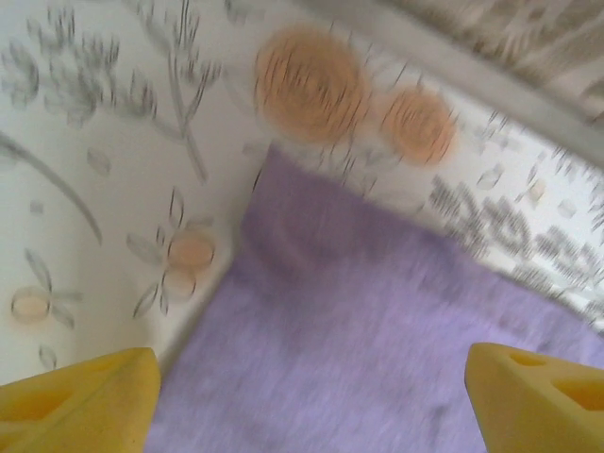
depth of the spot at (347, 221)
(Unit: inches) 4.8 in.
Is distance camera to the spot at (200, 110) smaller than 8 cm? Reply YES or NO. NO.
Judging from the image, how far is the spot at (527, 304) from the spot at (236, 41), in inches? 5.5 in.
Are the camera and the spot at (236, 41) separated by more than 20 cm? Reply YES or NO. NO.
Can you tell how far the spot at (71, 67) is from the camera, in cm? 10.2 cm.
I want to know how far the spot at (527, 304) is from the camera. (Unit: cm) 14.0 cm.
